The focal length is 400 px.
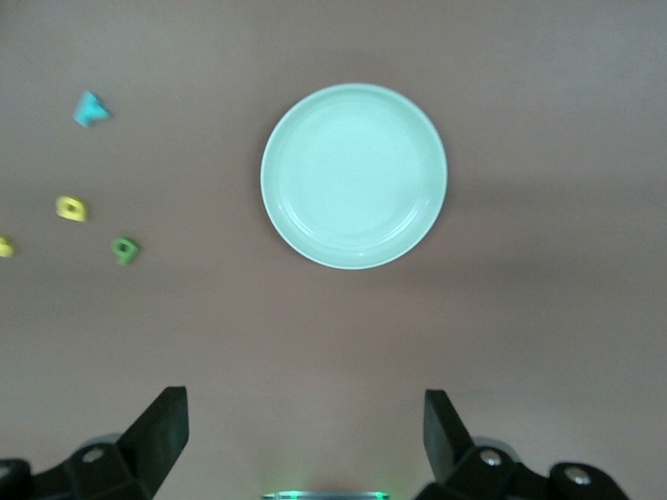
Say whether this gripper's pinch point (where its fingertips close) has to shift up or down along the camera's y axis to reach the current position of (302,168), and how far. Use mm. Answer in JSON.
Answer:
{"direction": "up", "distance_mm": 152}

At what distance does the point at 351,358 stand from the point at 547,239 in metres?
0.288

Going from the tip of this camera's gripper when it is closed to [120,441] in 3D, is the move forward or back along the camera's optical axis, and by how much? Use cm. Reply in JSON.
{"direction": "back", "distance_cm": 4.8}

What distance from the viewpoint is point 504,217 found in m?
0.473

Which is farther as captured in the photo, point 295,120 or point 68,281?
point 68,281

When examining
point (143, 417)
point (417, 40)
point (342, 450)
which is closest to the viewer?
point (143, 417)

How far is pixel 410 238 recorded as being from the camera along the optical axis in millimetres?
460

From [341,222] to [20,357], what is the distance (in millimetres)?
470

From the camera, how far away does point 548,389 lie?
55.9 cm

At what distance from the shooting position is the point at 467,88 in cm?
42.3

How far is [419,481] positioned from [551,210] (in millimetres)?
449

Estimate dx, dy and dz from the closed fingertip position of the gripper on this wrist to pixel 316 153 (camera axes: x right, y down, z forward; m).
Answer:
(-0.011, -0.167, 0.278)

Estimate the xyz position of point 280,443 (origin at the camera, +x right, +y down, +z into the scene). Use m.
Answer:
(-0.081, 0.282, 0.591)

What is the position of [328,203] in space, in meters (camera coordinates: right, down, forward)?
(-0.008, -0.055, 0.461)

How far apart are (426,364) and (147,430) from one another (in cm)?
47.3

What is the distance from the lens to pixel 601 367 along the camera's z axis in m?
0.547

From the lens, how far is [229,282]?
50.0cm

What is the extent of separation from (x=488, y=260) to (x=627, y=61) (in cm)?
25.1

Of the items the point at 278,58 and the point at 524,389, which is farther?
the point at 524,389

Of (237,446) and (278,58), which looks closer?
(278,58)

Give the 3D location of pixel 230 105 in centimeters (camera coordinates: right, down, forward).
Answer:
(-11.2, -15.5, 42.7)

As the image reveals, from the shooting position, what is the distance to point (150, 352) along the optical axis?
535 mm

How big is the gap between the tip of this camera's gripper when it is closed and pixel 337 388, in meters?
0.413

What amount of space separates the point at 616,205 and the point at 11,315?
75.9 centimetres

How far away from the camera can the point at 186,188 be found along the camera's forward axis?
1.502 ft

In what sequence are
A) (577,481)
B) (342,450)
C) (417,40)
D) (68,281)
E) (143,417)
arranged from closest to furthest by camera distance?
(577,481), (143,417), (417,40), (68,281), (342,450)

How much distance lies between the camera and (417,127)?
1.377ft
